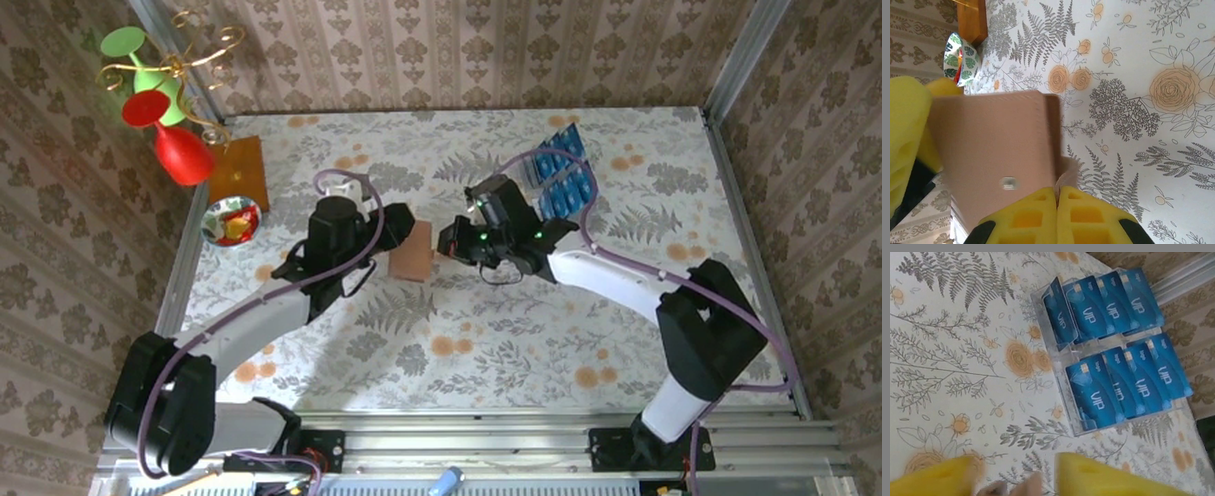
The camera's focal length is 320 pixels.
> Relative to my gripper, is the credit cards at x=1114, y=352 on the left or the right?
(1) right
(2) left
1
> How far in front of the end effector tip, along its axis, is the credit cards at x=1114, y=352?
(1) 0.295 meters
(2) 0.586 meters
1
